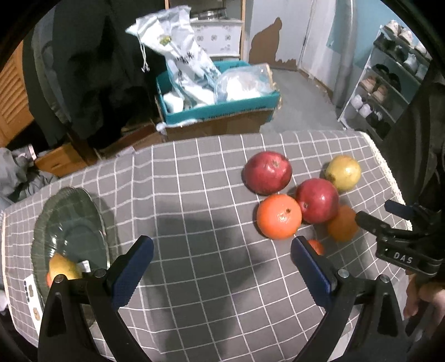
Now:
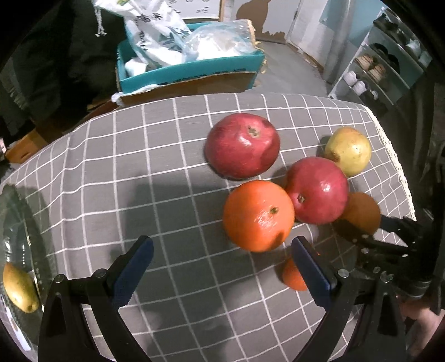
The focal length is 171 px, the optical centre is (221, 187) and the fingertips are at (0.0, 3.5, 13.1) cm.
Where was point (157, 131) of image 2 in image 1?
[208, 160]
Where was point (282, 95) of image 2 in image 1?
[294, 133]
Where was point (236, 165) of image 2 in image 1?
[264, 185]
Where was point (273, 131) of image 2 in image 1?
[287, 163]
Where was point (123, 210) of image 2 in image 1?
[187, 213]
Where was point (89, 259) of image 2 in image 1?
[159, 246]
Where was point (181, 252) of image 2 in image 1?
[227, 241]
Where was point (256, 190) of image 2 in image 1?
[277, 201]
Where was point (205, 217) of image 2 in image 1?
[244, 219]
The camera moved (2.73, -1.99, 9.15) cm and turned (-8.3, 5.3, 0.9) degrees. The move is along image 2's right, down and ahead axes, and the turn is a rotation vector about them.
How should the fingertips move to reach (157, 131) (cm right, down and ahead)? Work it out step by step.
Match in image 1: (208, 160)
Lens distortion: too large to triangulate
Depth ≈ 18.7 cm
Right of the camera ≈ -7.6 cm
Down from the camera ≈ -6.8 cm
Offset = (right, down, depth) − fingertips = (-7.6, -6.8, 18.7) − (0.0, 3.5, 13.1) = (-7.6, -10.3, 5.6) cm
Between the fingers? no
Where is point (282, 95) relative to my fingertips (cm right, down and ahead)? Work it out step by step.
Match in image 1: (294, 133)
Lens distortion: too large to triangulate
Depth ≈ 22.3 cm
Right of the camera ≈ 9.4 cm
Down from the camera ≈ -14.1 cm
Offset = (right, down, depth) − fingertips = (9.4, -14.1, 22.3) − (0.0, 3.5, 13.1) = (9.4, -17.6, 9.2) cm
Between the fingers? no
